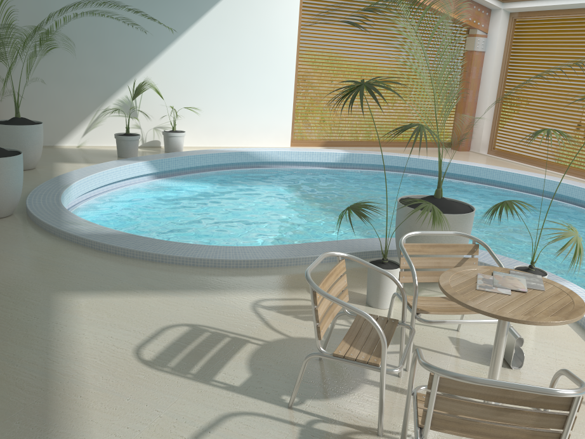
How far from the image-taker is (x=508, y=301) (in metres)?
2.70

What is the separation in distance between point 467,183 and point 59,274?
7.96 meters

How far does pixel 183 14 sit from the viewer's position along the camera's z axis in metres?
9.98

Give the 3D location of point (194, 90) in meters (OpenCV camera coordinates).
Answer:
(-1.81, -2.39, 10.43)

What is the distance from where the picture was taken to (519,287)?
9.35ft

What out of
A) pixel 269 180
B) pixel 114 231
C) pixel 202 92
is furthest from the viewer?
pixel 202 92

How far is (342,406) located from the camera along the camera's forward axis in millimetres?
3006

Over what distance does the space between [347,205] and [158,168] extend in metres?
3.10

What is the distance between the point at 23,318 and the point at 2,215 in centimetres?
241

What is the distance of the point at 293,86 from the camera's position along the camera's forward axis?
1113 cm

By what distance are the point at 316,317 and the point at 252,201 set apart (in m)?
5.43

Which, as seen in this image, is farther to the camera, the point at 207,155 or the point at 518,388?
the point at 207,155

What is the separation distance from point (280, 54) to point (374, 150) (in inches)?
113

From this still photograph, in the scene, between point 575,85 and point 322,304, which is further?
point 575,85

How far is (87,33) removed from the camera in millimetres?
9507

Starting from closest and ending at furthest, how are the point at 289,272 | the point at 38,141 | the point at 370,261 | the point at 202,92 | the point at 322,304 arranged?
the point at 322,304 → the point at 370,261 → the point at 289,272 → the point at 38,141 → the point at 202,92

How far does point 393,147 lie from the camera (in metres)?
12.6

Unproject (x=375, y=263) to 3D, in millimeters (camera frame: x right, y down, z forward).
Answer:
(630, 333, 4242)

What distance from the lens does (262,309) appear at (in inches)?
161

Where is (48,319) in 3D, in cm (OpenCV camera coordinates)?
(-161, 66, 374)

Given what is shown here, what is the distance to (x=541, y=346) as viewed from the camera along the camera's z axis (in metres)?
3.82

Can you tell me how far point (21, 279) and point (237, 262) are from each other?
66.3 inches

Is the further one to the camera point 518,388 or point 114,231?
point 114,231
